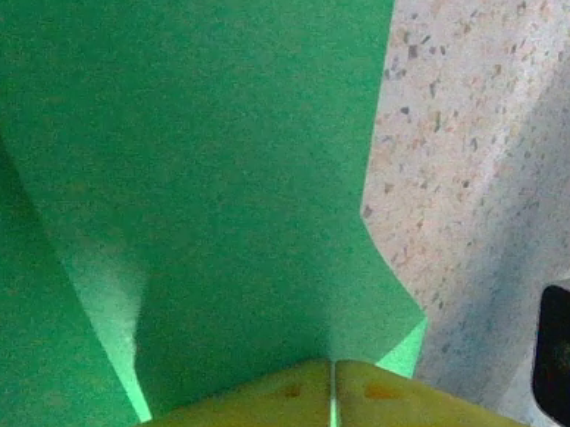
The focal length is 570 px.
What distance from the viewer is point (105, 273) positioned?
7.0 cm

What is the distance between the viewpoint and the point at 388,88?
0.107 m

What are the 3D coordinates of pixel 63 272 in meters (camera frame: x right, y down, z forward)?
(-0.025, 0.007, 0.067)

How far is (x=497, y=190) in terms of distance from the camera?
162 millimetres

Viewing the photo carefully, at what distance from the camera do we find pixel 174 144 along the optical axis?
7.0 cm

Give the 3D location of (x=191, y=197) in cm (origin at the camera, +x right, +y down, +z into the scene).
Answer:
(-1.2, -0.2, 7.3)

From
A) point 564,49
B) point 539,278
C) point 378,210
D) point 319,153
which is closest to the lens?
point 319,153

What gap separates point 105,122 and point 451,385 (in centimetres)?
15.8

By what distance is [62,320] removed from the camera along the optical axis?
0.226 ft

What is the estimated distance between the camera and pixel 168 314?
7.5cm

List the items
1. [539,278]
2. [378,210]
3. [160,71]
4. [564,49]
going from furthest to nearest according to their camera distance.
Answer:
[539,278]
[564,49]
[378,210]
[160,71]

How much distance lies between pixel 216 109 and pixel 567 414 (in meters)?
0.144

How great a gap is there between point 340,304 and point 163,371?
30 mm

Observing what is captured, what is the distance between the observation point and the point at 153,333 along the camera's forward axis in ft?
0.247

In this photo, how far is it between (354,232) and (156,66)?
4.4 centimetres

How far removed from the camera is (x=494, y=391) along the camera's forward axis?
22.5 centimetres

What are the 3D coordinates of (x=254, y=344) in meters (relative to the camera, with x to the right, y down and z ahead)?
(-0.004, 0.019, 0.083)

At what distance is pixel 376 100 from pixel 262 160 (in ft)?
0.102

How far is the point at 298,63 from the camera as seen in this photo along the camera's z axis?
3.15 inches

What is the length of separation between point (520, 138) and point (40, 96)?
5.52 inches

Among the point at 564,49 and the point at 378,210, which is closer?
the point at 378,210

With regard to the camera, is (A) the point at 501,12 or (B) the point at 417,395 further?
(A) the point at 501,12
